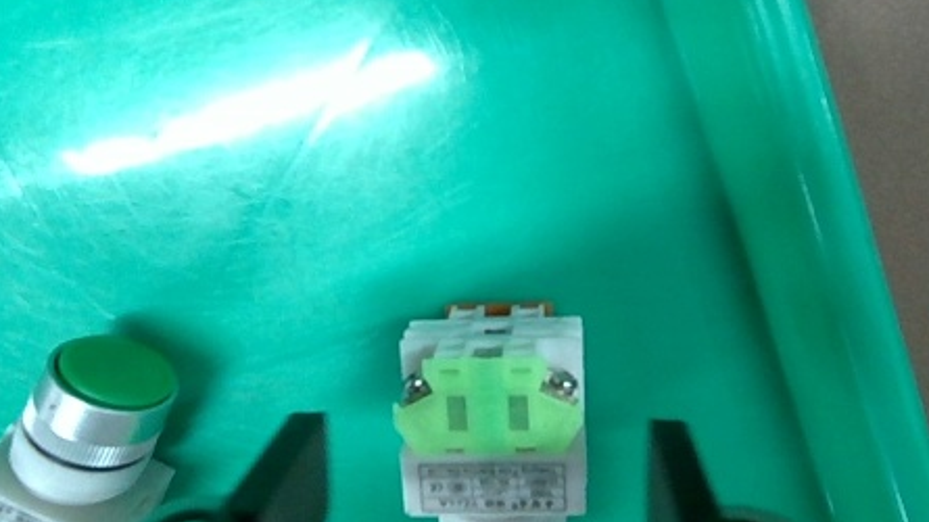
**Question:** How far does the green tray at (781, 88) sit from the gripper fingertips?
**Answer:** 9.8cm

